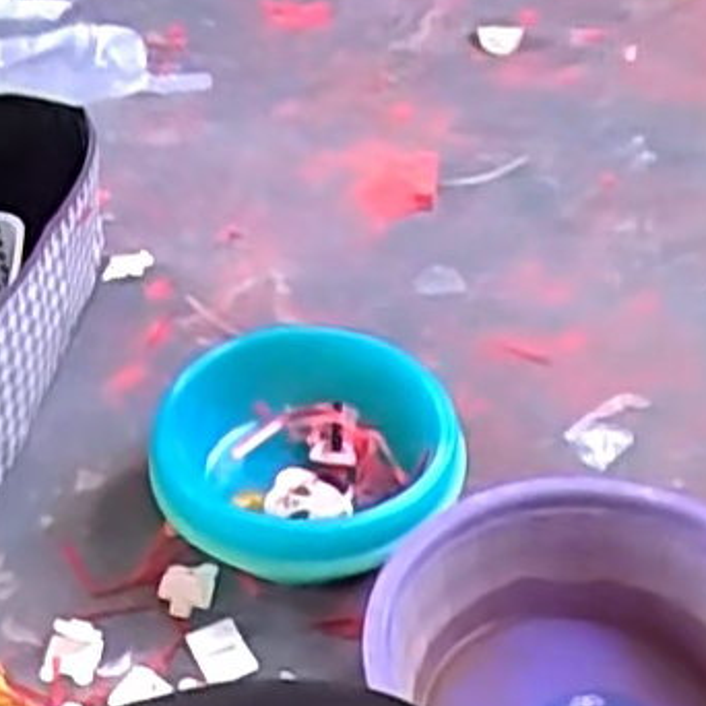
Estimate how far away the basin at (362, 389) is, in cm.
104.0
